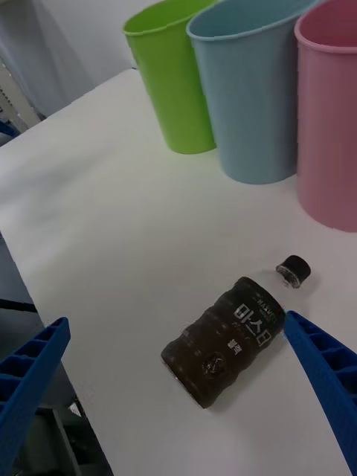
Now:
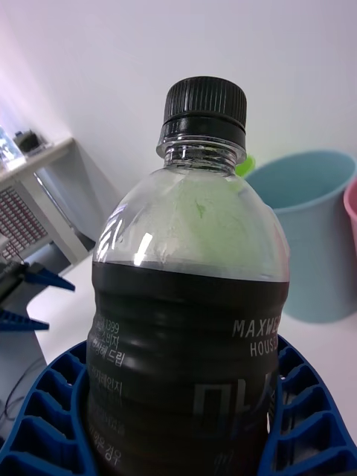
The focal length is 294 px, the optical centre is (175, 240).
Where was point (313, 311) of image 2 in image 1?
[251, 166]
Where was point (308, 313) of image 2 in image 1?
[246, 169]
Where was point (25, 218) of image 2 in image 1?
out of view
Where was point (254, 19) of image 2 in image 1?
out of view
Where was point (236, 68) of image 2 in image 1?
out of view
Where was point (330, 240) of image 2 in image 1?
[276, 81]
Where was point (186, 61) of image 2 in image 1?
out of view
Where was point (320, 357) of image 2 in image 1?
[249, 208]
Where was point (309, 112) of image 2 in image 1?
out of view
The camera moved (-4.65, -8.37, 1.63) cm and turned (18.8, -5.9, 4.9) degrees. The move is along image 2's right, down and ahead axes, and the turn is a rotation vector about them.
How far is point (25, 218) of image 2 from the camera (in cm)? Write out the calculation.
Match in image 1: out of view, so can't triangulate
Depth ≈ 365.0 cm
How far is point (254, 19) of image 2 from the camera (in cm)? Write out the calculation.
Match in image 1: out of view, so can't triangulate
Depth ≈ 49.3 cm
